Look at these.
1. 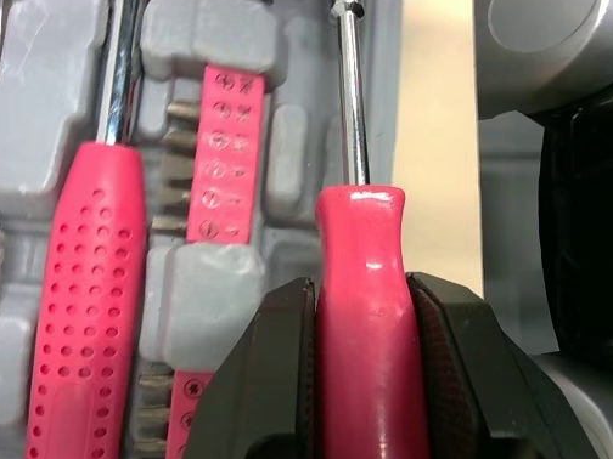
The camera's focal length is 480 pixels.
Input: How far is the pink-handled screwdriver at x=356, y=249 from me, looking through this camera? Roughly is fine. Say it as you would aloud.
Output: eighty-seven millimetres
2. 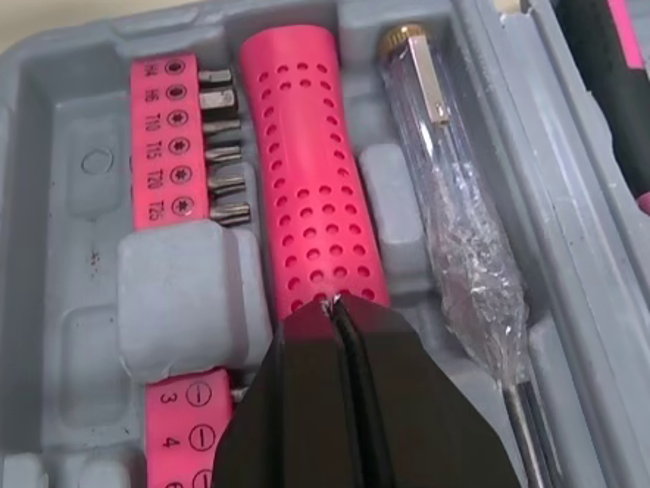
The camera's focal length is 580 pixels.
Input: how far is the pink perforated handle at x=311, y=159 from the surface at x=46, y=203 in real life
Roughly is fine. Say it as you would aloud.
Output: sixty-three millimetres
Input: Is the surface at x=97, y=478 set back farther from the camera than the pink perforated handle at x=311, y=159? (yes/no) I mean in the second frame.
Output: no
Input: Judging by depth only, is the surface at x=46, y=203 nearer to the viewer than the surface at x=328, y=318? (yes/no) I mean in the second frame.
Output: no
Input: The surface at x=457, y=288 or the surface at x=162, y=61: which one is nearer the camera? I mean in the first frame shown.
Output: the surface at x=457, y=288
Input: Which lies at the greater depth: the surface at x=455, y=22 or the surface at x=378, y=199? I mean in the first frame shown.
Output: the surface at x=455, y=22
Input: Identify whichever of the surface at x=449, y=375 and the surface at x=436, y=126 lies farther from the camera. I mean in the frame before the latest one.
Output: the surface at x=436, y=126
